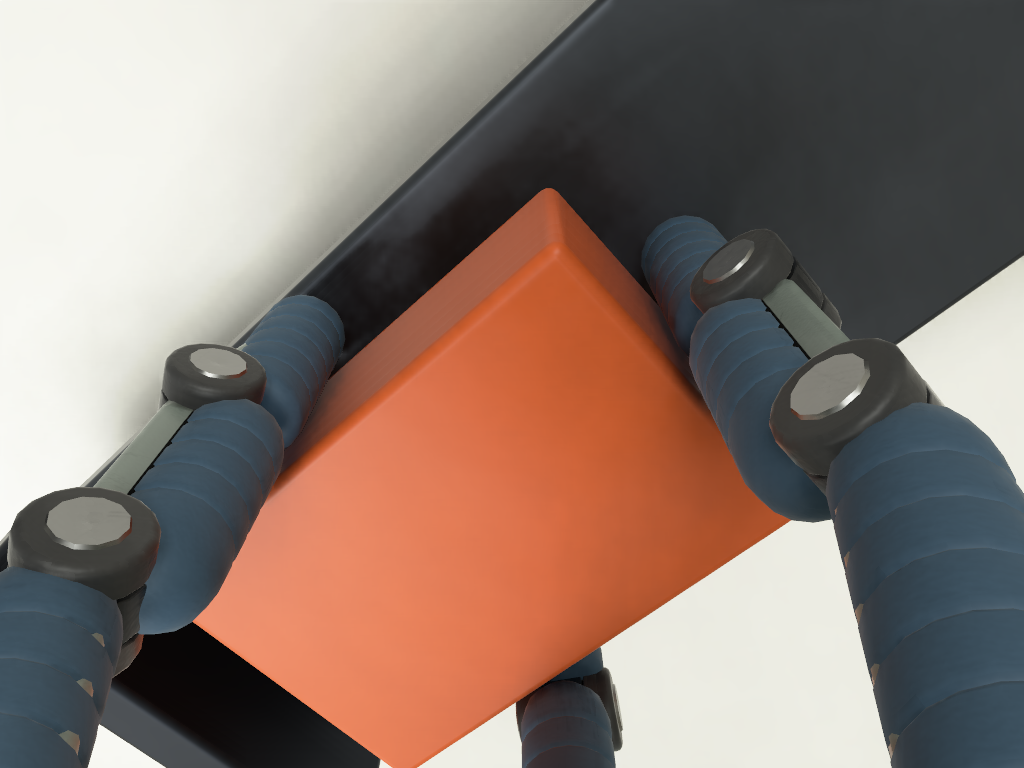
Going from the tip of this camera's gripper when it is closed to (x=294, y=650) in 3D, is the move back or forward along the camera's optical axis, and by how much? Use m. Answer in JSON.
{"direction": "back", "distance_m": 0.019}

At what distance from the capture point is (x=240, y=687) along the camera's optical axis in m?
0.191

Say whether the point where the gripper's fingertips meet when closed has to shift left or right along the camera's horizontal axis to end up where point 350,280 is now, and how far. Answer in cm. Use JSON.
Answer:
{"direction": "left", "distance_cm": 3.2}

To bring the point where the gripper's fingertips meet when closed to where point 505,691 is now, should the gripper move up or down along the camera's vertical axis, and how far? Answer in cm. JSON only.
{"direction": "down", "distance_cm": 4.7}

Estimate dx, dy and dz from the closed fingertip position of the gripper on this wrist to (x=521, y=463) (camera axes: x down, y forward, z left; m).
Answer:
(0.006, -0.035, -0.001)

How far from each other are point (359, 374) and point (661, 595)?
0.062 meters

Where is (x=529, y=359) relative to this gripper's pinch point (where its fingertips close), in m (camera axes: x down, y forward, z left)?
(-0.010, -0.043, -0.002)

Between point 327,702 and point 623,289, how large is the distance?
0.292ft

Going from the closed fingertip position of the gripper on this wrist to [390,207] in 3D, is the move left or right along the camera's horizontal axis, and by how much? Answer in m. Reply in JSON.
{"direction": "left", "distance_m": 0.023}

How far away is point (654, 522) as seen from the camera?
13.6cm

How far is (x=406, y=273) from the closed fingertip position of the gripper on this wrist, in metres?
0.035

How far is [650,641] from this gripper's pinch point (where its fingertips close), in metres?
0.112

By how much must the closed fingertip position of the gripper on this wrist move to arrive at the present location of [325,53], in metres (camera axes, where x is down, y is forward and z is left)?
(-0.075, 0.011, 0.039)

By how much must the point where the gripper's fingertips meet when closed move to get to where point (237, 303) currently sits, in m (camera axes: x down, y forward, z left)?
(-0.025, 0.036, 0.065)

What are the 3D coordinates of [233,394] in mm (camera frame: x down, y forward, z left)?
(2, 128, 41)

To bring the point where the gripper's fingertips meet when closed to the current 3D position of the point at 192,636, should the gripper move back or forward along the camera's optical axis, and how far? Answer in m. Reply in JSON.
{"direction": "forward", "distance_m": 0.022}

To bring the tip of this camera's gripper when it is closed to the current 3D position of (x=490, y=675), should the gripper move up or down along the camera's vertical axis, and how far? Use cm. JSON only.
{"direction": "down", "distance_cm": 4.4}

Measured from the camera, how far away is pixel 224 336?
206 mm

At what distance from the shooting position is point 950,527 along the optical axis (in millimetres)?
66

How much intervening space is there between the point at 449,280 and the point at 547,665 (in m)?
0.068
